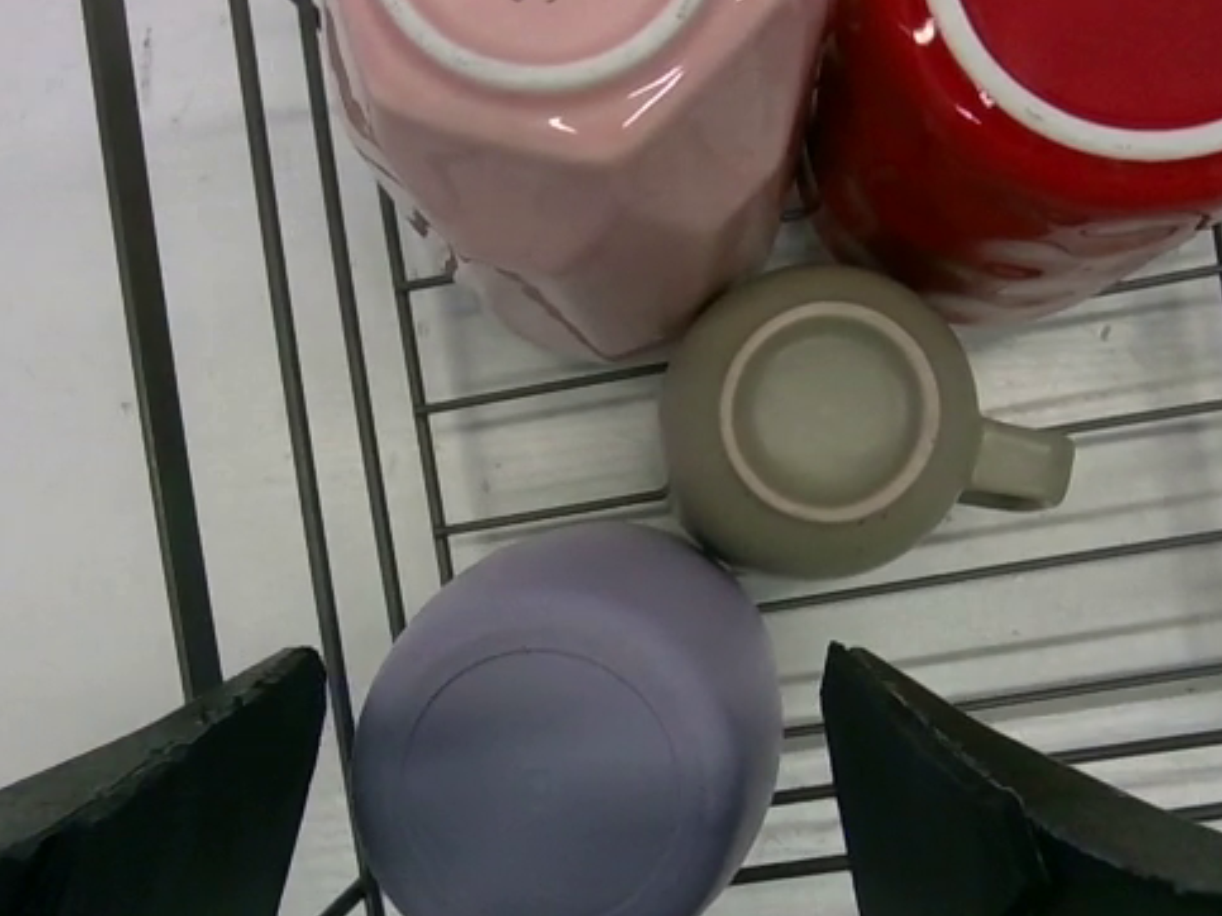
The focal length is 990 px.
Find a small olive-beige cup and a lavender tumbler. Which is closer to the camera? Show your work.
Small olive-beige cup: pixel (831, 433), depth ≈ 17.9 cm
Lavender tumbler: pixel (570, 730), depth ≈ 12.8 cm
Depths: 12.8 < 17.9
Closer to the camera: lavender tumbler
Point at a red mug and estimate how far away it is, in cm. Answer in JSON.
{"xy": [1038, 117], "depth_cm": 14.3}
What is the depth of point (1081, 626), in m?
0.250
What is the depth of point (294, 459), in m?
0.257
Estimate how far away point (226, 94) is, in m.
0.264
